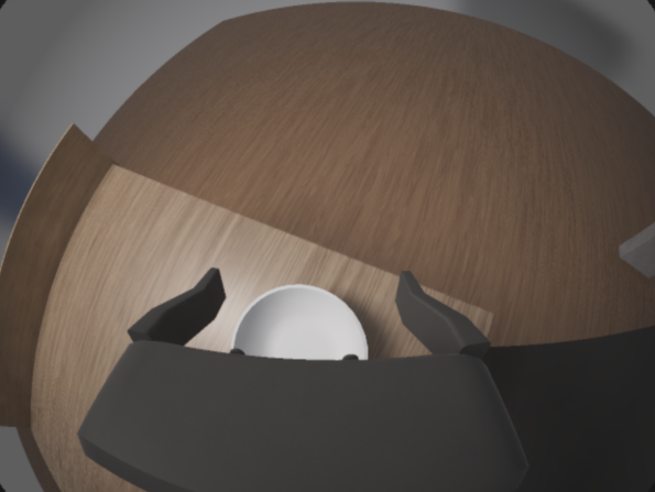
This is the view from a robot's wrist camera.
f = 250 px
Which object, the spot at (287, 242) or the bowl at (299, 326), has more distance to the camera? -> spot at (287, 242)
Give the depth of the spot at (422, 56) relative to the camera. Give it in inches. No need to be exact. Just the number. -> 63
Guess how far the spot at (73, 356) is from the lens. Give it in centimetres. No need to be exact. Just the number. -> 29
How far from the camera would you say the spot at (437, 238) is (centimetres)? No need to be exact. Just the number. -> 103
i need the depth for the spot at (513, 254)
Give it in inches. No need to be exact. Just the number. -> 36
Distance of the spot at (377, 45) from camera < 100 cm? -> no
